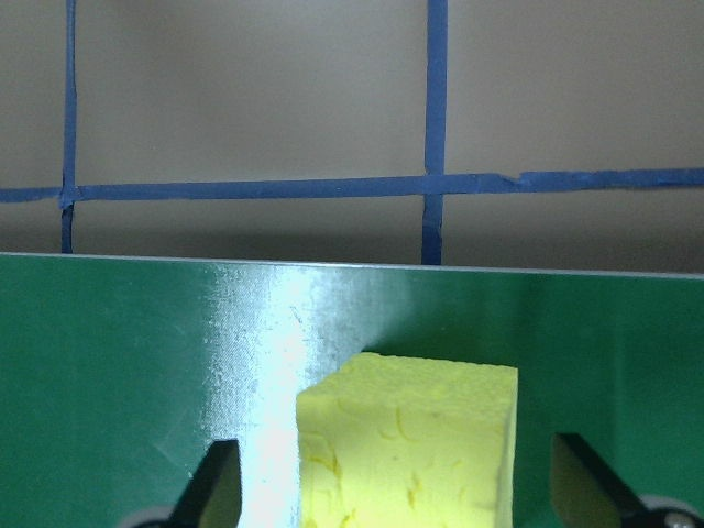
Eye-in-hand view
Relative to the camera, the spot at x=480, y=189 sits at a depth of 251 mm.
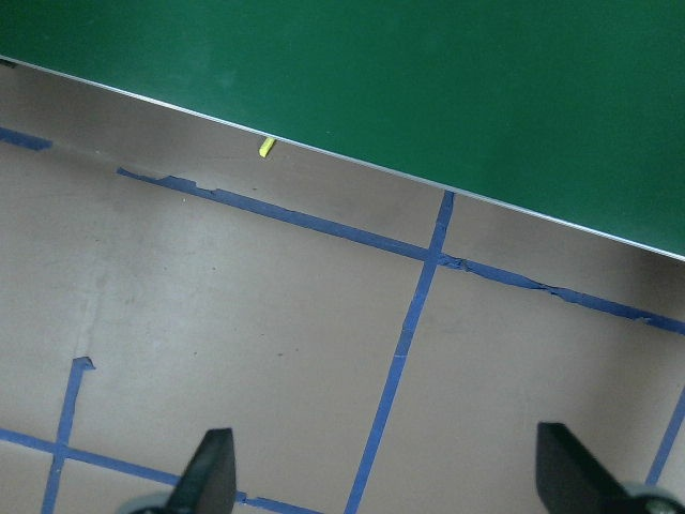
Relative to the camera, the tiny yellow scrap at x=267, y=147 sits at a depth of 372 mm.
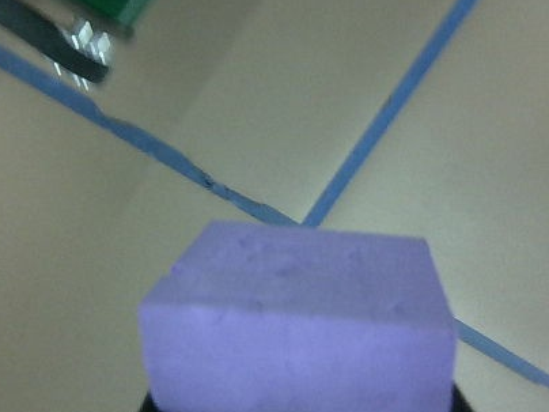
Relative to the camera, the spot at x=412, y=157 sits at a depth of 358 mm.
